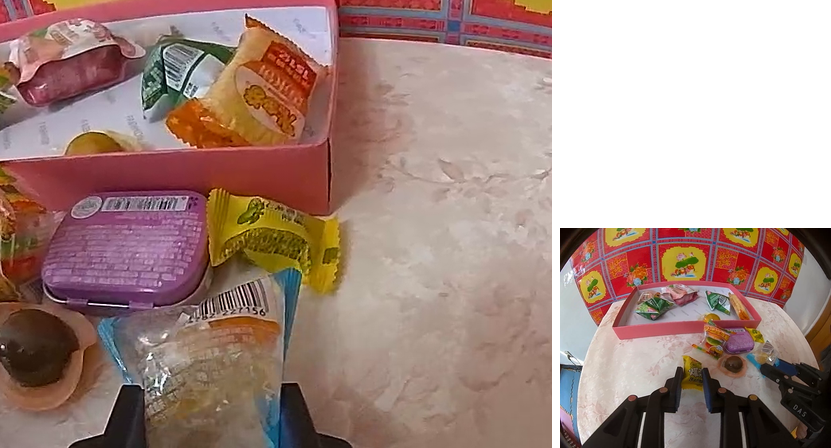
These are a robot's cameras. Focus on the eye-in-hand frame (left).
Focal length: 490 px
[request] The spot at [116, 107] — depth? [millimetres] Roughly is fine.
[reply] Roughly 243 mm.
[request] How far back from the lens is the spot at [47, 8]? [millimetres] Roughly is fine.
[reply] I'd say 293 mm.
[request] farther from camera: the spot at [307, 234] or the spot at [101, 59]?
[reply] Farther: the spot at [101, 59]
[request] distance from camera to the spot at [14, 386]? [millimetres] Roughly is fine.
[reply] About 131 mm.
[request] What's the camera depth reading for the spot at [305, 63]? [millimetres] Roughly is fine.
[reply] Approximately 211 mm.
